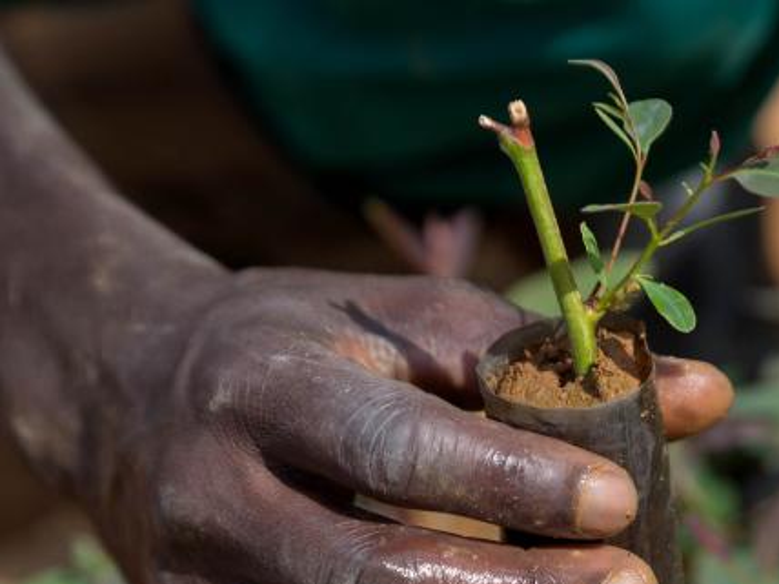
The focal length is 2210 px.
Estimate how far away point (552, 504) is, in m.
0.522
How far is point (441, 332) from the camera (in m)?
0.598
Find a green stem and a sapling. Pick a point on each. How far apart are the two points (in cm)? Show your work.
Green stem: at (546, 233), depth: about 52.0 cm
Sapling: at (619, 406), depth: about 52.6 cm
Offset in the image plane: about 4.4 cm
Depth offset = 52.6 - 52.0 = 0.6 cm
Straight-line distance = sqrt(offset in the image plane^2 + depth offset^2) = sqrt(4.4^2 + 0.6^2) = 4.4 cm
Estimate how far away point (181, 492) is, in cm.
57.7
